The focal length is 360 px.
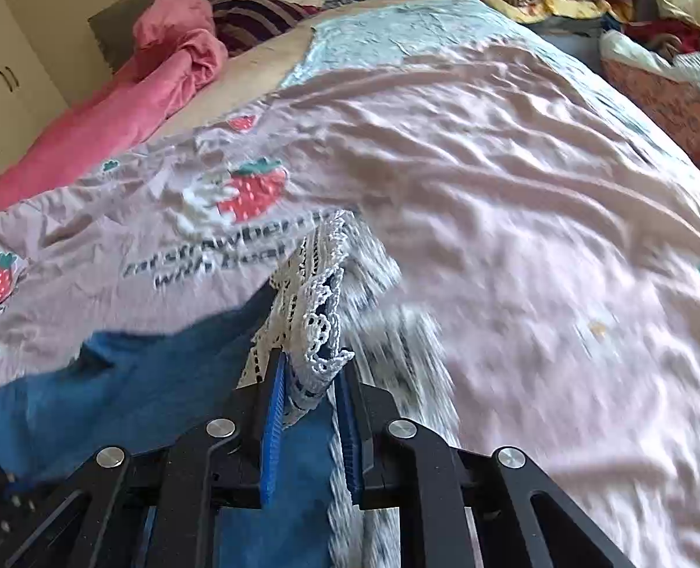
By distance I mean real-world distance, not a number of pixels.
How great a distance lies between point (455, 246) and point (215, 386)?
19.5 cm

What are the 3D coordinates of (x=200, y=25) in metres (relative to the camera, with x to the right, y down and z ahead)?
(-0.516, -0.950, 0.971)

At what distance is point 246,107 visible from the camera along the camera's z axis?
23.43 inches

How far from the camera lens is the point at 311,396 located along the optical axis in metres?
0.12

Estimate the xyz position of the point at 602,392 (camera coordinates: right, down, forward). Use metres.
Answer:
(0.149, 0.063, 0.163)

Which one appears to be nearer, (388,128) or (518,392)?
(518,392)

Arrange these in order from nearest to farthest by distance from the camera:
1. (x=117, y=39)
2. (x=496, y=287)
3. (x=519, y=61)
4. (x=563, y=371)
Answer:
(x=563, y=371), (x=496, y=287), (x=519, y=61), (x=117, y=39)

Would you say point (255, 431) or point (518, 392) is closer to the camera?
point (255, 431)

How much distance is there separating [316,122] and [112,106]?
697 millimetres

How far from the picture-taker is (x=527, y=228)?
0.24 metres

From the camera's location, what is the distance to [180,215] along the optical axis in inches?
15.59

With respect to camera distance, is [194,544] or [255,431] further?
[255,431]

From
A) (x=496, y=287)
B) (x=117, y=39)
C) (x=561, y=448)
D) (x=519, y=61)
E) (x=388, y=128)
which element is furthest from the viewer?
(x=117, y=39)

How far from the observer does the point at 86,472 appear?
2.03 inches

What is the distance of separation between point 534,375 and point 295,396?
13.7 centimetres

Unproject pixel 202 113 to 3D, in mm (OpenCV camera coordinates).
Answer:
(-337, -405, 721)

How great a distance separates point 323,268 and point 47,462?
0.29 metres

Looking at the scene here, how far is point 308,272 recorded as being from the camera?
0.15 meters

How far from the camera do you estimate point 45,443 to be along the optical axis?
19.9 cm

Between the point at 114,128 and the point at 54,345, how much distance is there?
623mm

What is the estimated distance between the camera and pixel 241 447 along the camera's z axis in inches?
2.81

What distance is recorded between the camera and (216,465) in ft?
0.21

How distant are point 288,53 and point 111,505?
108.5 centimetres
